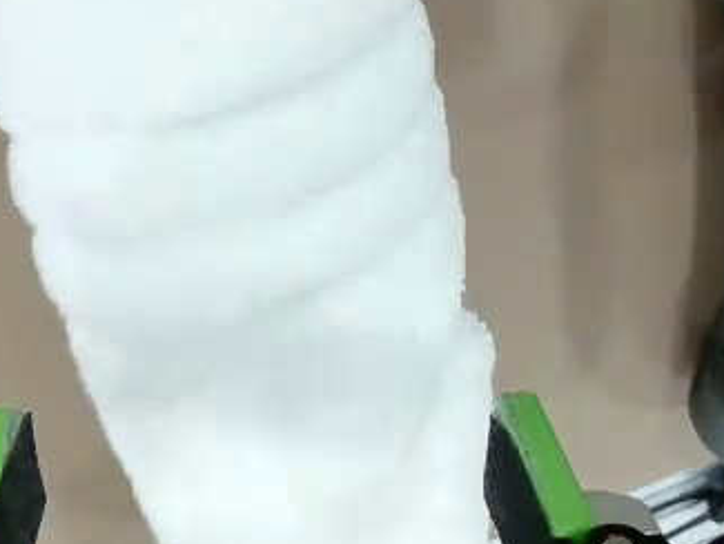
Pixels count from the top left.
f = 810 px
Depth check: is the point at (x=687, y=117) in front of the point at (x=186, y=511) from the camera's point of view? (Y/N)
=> N
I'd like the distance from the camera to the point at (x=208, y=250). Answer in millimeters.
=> I'd say 136 mm.
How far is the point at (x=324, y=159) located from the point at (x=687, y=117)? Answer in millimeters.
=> 144 mm or so.
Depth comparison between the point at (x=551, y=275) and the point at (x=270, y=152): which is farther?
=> The point at (x=551, y=275) is farther.
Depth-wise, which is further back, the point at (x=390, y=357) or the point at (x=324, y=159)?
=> The more distant is the point at (x=390, y=357).
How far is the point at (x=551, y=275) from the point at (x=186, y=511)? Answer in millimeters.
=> Looks like 131 mm.
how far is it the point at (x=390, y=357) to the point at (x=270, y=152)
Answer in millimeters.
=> The distance is about 49 mm.
